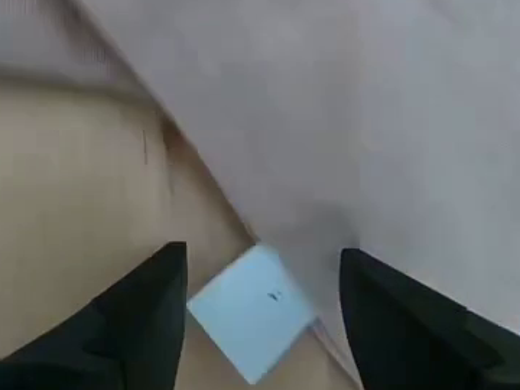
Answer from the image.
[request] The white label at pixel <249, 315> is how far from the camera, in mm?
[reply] Approximately 115 millimetres.
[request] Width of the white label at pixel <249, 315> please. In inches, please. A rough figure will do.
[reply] 1 inch or so.
